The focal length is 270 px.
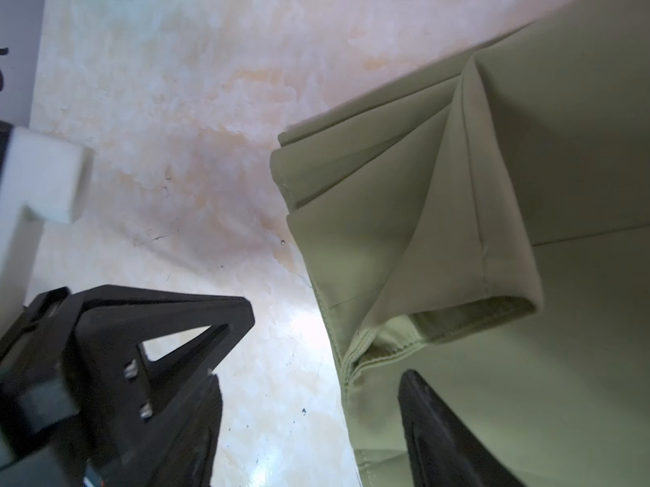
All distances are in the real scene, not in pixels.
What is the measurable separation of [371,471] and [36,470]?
0.180m

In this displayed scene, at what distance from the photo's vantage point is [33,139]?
0.308ft

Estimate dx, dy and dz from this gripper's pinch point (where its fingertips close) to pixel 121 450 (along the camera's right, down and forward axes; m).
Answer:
(-0.086, 0.037, 0.022)

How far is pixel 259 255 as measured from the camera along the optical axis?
0.229m

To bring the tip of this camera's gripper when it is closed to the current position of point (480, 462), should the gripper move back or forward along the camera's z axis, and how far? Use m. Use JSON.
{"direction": "back", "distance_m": 0.034}

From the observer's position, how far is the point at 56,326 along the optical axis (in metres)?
0.111

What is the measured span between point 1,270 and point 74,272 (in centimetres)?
32.3

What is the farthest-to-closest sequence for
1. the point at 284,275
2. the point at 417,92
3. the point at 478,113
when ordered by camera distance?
the point at 284,275, the point at 417,92, the point at 478,113

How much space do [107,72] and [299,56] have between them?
0.832 feet

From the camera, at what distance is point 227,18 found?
236mm

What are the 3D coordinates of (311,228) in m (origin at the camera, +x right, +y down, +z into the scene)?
(-0.010, -0.010, 0.197)

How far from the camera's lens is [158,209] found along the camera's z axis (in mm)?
274

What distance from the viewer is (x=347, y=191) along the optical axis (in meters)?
0.187

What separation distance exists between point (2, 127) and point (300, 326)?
0.186m

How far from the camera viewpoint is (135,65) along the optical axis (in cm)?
28.2

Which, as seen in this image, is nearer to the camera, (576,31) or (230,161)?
(576,31)

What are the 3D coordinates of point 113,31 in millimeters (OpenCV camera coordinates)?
(-242, -226, 295)

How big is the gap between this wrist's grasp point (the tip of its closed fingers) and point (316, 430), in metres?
0.147

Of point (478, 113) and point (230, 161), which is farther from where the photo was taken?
point (230, 161)

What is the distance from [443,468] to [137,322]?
0.127 metres

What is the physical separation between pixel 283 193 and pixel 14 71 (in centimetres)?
49.7

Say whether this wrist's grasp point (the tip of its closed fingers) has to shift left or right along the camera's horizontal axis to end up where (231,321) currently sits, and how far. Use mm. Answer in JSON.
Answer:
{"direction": "left", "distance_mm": 51}

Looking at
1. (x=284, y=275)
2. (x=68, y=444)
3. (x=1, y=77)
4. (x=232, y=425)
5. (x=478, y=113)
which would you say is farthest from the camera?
(x=1, y=77)

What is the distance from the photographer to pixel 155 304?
0.138 metres

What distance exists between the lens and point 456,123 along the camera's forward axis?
5.66 inches

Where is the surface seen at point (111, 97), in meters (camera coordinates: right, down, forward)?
(-0.247, -0.157, 0.300)
